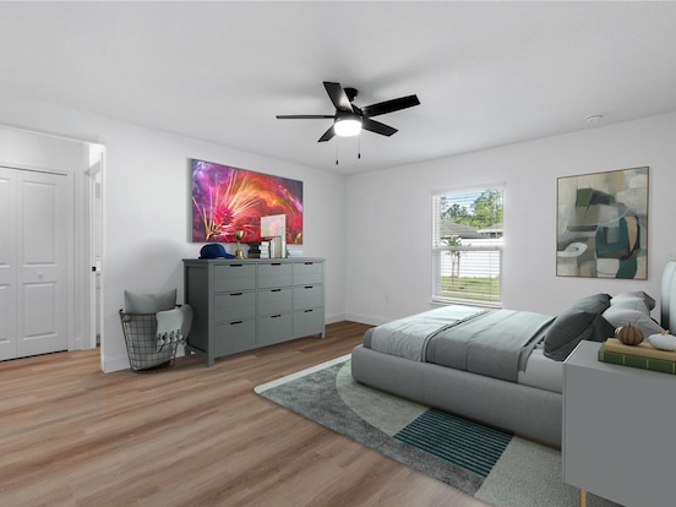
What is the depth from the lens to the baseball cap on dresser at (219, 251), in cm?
392.2
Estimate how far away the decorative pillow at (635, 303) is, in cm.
253.1
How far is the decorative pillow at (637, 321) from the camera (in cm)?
197.7
